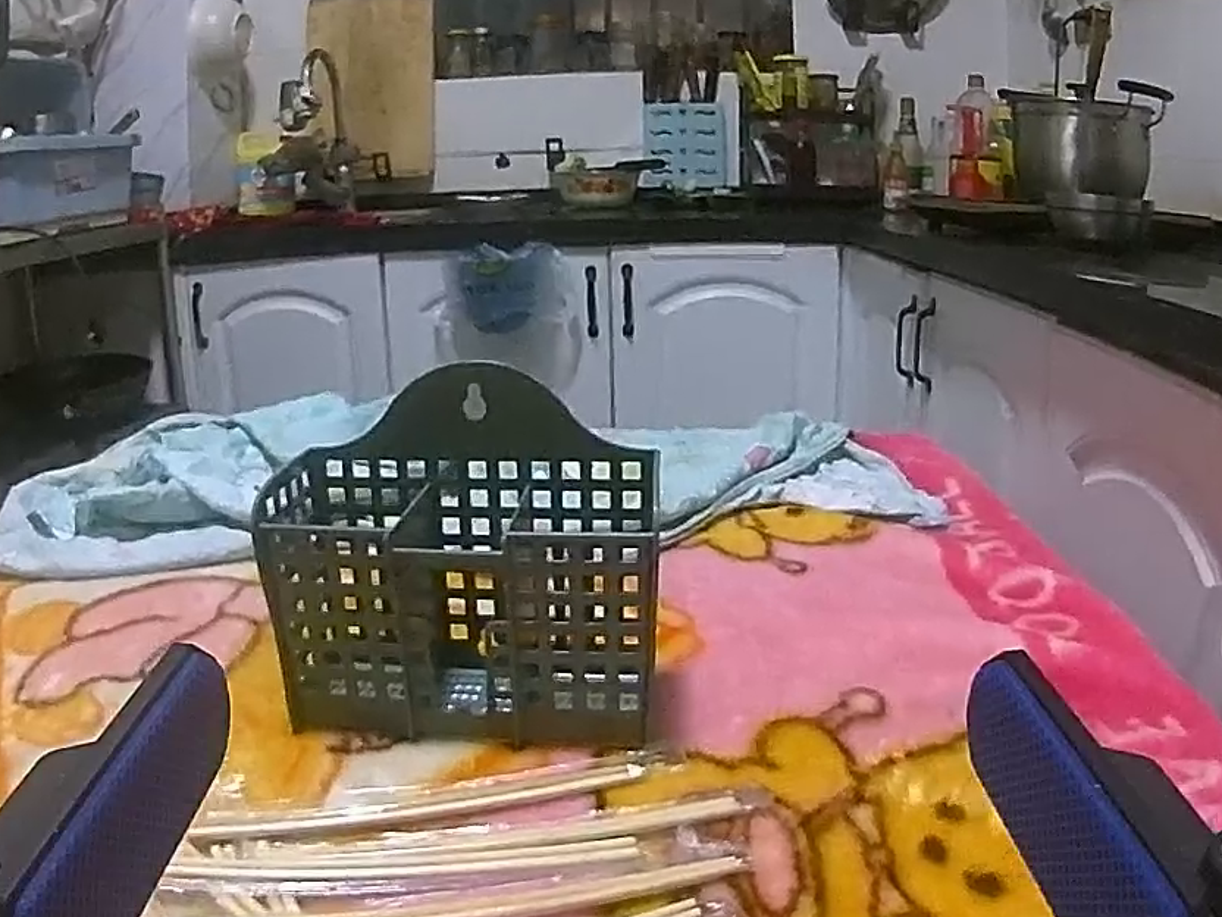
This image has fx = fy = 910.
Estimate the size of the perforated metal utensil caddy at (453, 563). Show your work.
Real size ≈ 17.5 cm
Edges: (447, 737), (461, 365)
Apparent size = sqrt((461 - 447)^2 + (737 - 365)^2) = 372 px
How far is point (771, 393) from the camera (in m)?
1.616
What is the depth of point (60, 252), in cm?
122.3
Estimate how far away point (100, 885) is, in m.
0.074
